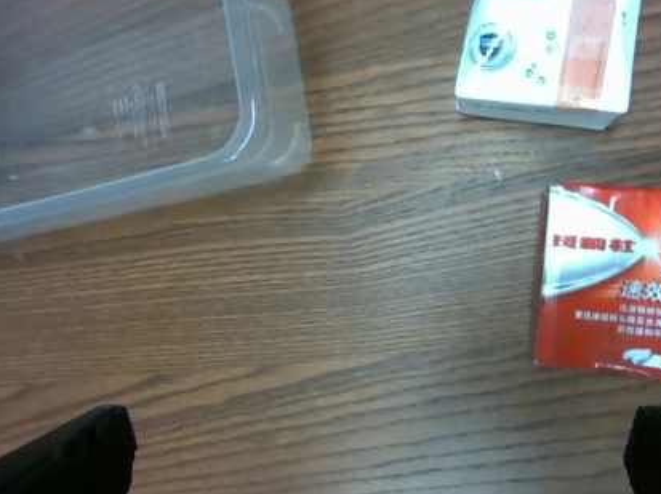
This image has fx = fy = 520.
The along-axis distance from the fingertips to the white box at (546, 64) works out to 17.8 cm.
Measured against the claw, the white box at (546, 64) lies right.
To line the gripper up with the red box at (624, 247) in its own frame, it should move 11.4 cm right and 2.8 cm down.
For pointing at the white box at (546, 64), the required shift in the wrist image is up.
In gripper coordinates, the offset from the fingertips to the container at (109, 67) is 17.3 cm left, 3.6 cm up and 27.8 cm forward.
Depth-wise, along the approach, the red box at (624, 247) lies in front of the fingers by 14.3 cm.
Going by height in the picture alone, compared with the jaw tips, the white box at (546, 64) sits higher.
